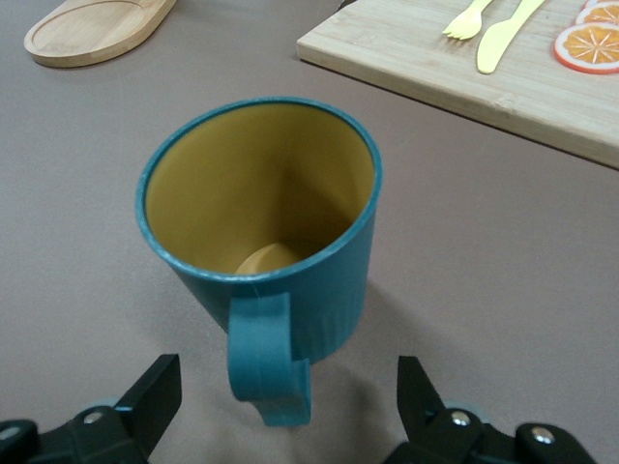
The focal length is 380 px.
In the camera on the hand, the cup near (329, 290) is how much up or down from the gripper center line? [inches] Roughly is fine. Answer in JSON. Count down as positive.
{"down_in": -2}
To grab the cup near (329, 290), do I steer left or right? Answer in JSON.
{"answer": "right"}
